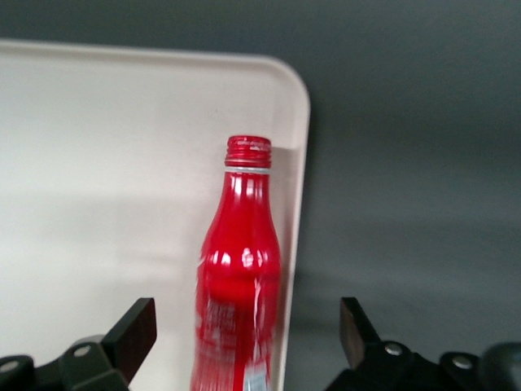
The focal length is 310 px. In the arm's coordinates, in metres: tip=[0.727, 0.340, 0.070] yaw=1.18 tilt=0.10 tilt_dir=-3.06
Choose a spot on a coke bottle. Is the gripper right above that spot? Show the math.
Coke bottle: pixel (238, 305)
Going straight down, the gripper lands at: (252, 276)
Gap right in the picture: about -0.010 m
Gap up in the picture: about -0.019 m
Picture right, in the arm's axes = (cos(yaw), sin(yaw)) = (cos(1.18), sin(1.18)) = (0.381, 0.925)
Picture up, in the arm's axes = (-sin(yaw), cos(yaw)) = (-0.925, 0.381)
Move = gap right * picture right + gap up * picture up = -0.010 * (0.381, 0.925) + (-0.019) * (-0.925, 0.381) = (0.014, -0.016) m
New position = tip + move = (0.727, 0.340) + (0.014, -0.016) = (0.741, 0.324) m
Distance to move = sqrt(0.014^2 + (-0.016)^2) = 0.021 m
Lined up (within 0.02 m)? 0.021 >= 0.02, so no
